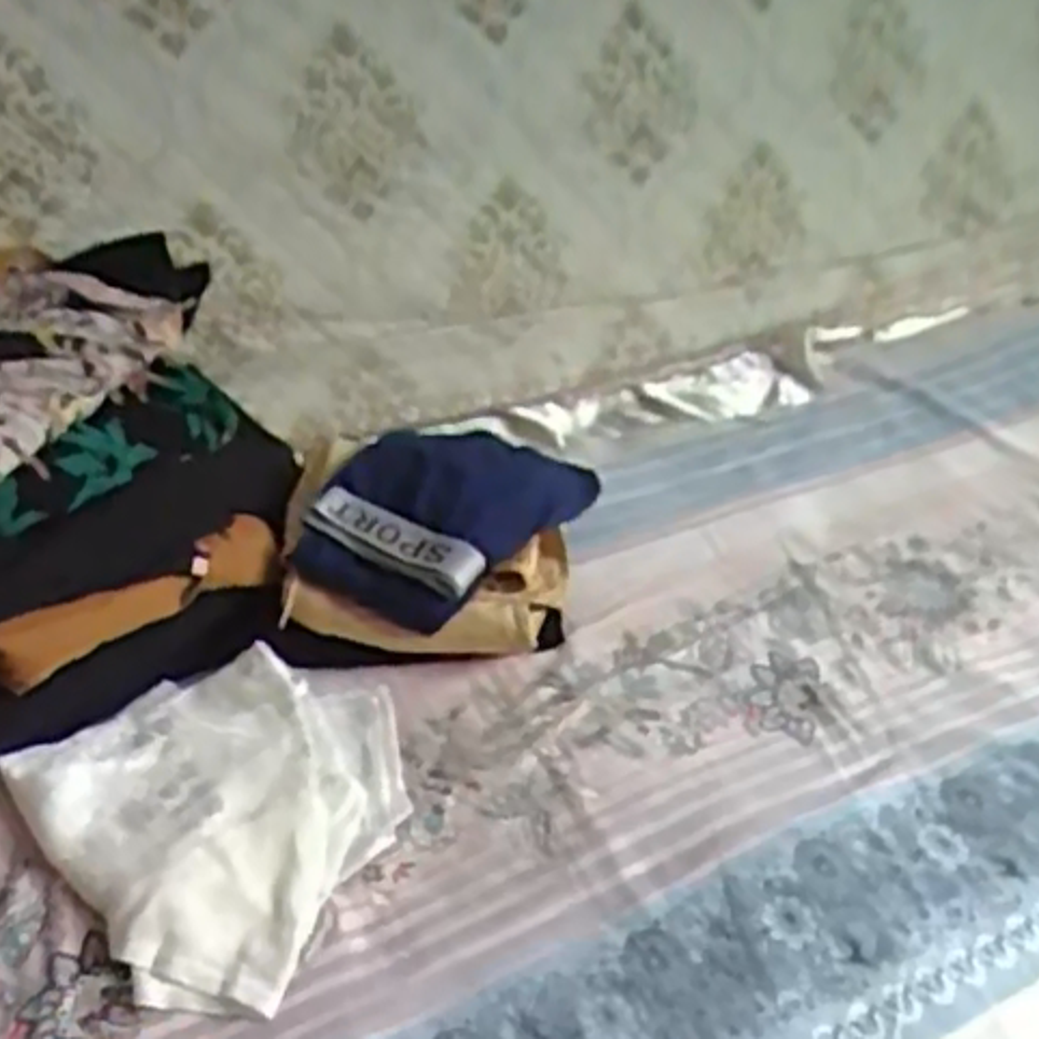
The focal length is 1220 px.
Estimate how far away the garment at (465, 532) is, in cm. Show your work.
Endpoints: (288, 557), (601, 485)
Real size ≈ 27.5 cm
Size in the image = √((601 - 288)² + (557 - 485)²) = 321 px
Depth = focal length · real size / size in the image = 1220 · 27.5 / 321 = 104.5 cm
